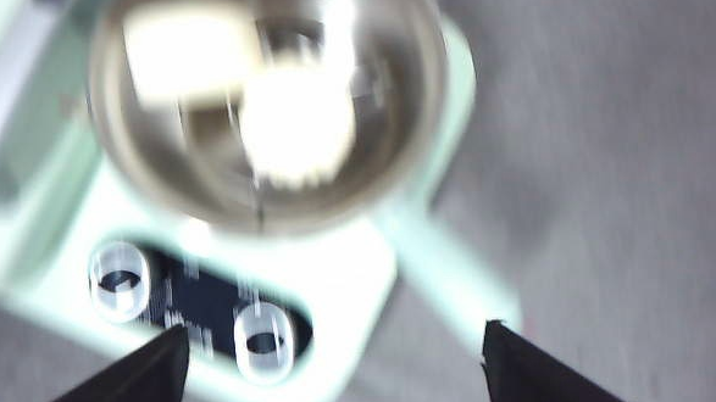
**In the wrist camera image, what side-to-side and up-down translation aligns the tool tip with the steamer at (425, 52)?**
Slide 3.8 centimetres right and 4.9 centimetres up.

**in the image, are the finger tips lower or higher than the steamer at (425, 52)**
In the image, the finger tips appear lower than the steamer at (425, 52).

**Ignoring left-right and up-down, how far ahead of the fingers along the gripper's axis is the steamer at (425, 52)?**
The steamer at (425, 52) is 14.2 centimetres ahead.

